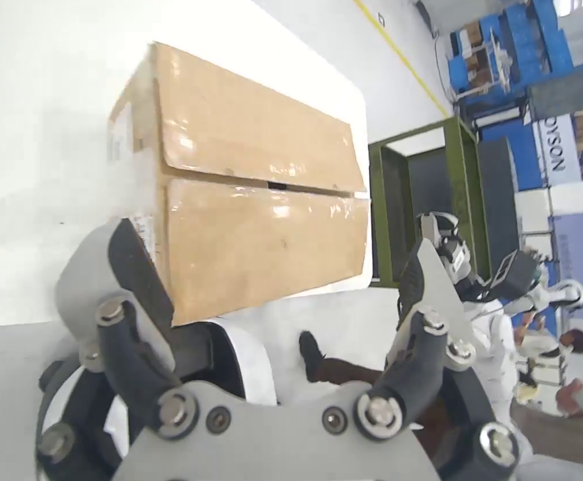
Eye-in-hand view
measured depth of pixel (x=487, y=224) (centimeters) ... 136.7
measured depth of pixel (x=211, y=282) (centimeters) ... 23.6
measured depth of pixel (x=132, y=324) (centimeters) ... 7.8
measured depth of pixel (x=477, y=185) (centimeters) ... 124.1
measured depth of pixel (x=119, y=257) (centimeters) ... 9.3
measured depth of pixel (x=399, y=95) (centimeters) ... 286.5
